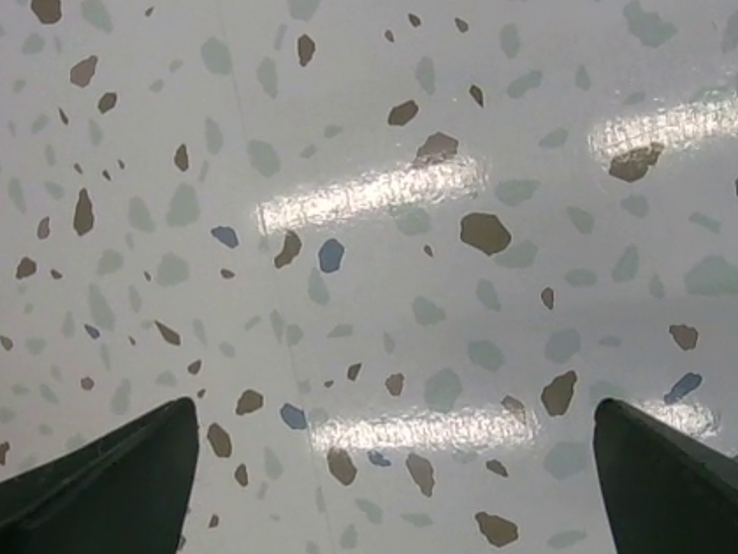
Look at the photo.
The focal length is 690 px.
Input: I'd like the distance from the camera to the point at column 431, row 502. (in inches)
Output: 11.9 inches
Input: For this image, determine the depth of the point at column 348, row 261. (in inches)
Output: 12.0 inches
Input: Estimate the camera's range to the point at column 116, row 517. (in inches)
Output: 4.2 inches
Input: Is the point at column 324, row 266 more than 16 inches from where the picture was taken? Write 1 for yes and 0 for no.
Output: 0
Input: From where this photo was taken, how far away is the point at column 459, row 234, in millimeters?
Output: 280 millimeters
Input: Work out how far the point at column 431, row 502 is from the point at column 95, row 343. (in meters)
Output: 0.205 meters
